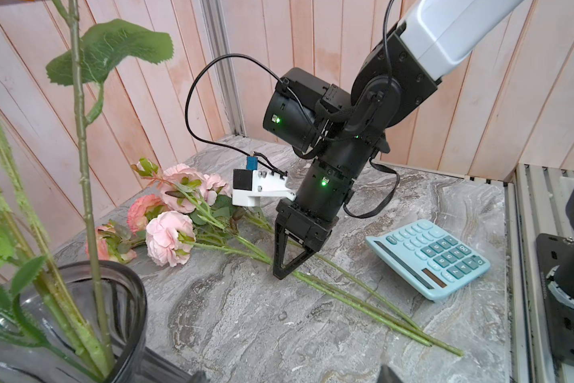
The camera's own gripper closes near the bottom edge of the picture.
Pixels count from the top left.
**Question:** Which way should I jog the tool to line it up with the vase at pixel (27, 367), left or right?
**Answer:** Left

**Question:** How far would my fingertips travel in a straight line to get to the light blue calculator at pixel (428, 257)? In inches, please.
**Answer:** Approximately 13.3 in

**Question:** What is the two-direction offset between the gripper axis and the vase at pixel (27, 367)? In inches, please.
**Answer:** Left by 5.5 in, down by 1.5 in

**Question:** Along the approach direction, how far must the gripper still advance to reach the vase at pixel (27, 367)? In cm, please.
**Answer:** Approximately 3.3 cm

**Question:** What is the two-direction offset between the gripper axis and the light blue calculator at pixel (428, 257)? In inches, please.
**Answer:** Right by 7.5 in, down by 4.7 in

